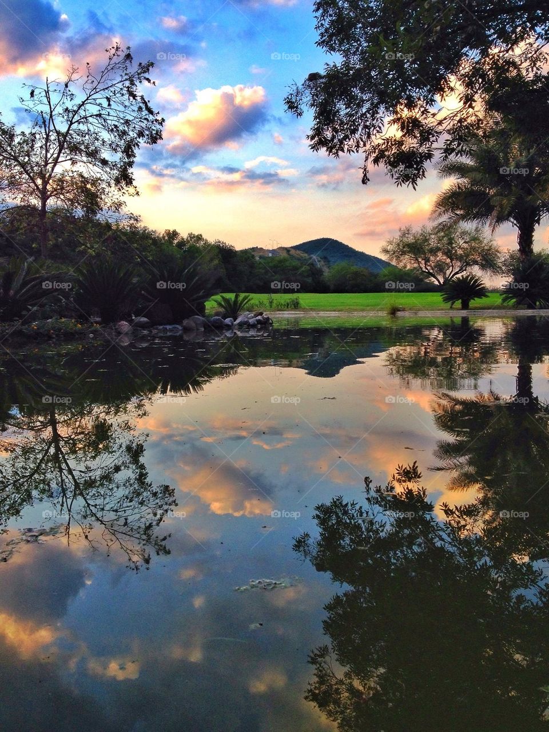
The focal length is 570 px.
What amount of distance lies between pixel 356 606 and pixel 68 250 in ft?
87.8

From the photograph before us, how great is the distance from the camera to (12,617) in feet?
8.54

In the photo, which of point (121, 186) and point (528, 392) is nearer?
point (528, 392)

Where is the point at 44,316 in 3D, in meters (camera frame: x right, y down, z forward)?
(-6.57, -1.42, 16.28)

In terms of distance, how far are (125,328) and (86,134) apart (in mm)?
8463

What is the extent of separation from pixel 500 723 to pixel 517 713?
95 millimetres

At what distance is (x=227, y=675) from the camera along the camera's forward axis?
2.17 m

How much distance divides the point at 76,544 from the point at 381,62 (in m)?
9.21

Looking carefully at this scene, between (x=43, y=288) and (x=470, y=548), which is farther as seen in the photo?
(x=43, y=288)

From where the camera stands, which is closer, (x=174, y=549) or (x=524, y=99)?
(x=174, y=549)

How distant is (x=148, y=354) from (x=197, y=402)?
19.0ft

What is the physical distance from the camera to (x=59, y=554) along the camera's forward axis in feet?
10.6

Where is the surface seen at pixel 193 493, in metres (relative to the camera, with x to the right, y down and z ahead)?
(-0.58, 0.92, 4.10)

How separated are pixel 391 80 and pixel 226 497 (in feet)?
29.2

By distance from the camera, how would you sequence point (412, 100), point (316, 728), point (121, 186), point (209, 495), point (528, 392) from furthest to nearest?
point (121, 186) > point (412, 100) > point (528, 392) > point (209, 495) > point (316, 728)

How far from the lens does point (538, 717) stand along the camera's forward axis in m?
1.99

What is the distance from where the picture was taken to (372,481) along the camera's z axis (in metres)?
4.31

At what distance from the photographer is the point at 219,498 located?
4004 millimetres

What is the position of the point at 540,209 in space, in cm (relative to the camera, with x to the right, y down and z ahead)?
(1619, -955, 3466)

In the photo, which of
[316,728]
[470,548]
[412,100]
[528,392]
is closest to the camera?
[316,728]

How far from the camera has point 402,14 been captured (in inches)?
378

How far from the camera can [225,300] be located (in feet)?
76.9

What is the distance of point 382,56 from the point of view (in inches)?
365
